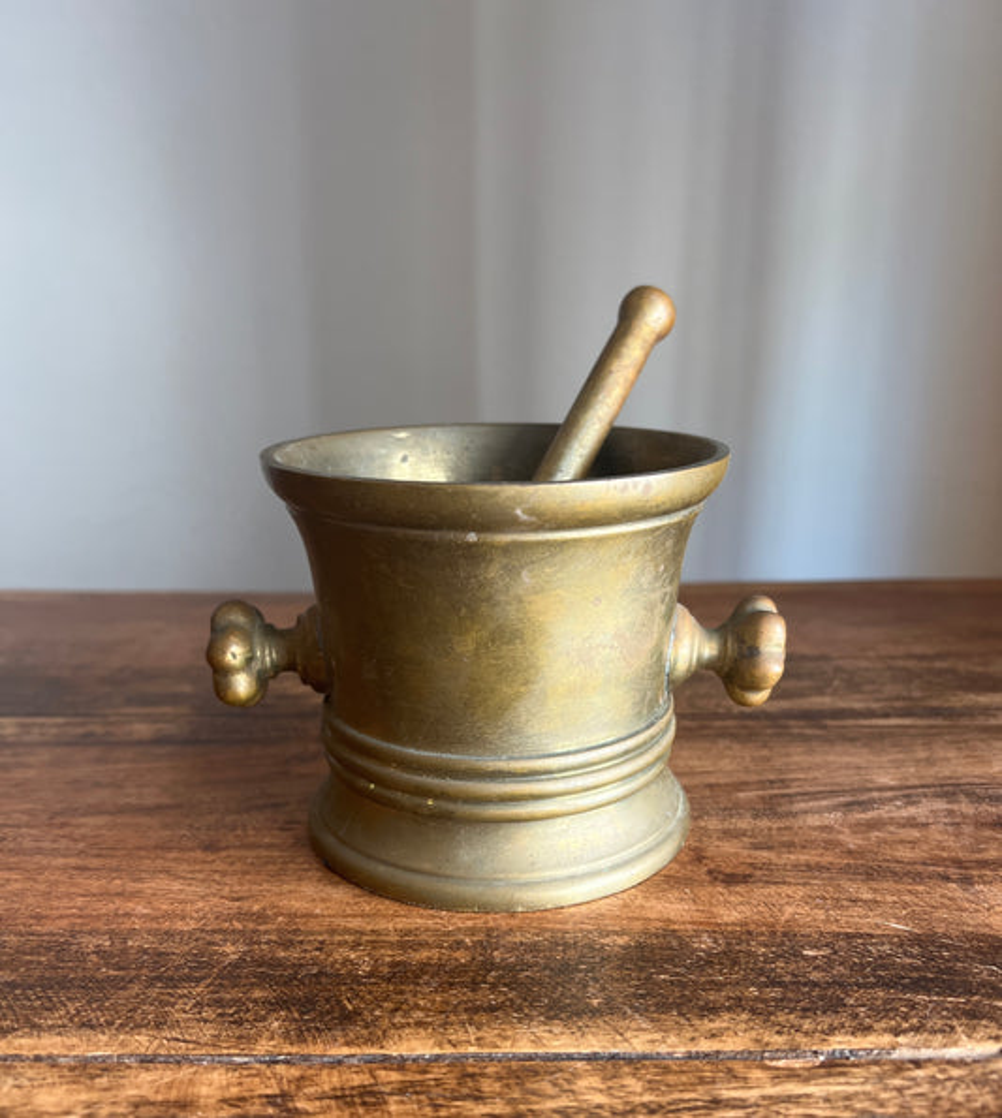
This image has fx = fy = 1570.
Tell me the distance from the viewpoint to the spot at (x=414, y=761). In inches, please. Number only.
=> 16.3
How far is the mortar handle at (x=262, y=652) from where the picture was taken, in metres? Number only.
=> 0.438
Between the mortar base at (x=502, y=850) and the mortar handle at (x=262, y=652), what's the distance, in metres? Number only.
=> 0.087
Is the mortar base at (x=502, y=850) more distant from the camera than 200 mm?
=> yep
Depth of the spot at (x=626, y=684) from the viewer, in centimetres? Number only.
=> 41.8
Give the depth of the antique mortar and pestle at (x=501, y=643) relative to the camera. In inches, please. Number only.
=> 15.7
